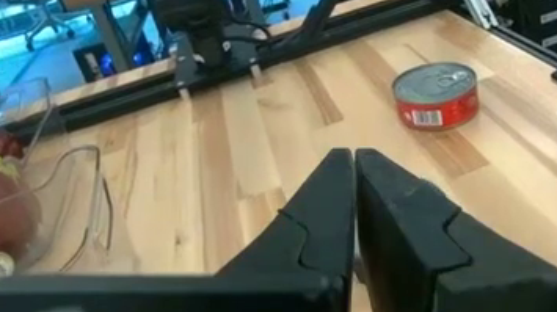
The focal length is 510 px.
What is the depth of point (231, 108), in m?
0.66
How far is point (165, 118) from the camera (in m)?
0.69
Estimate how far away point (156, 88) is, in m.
0.75
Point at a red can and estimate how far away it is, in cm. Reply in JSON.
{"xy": [435, 90], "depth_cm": 50.3}
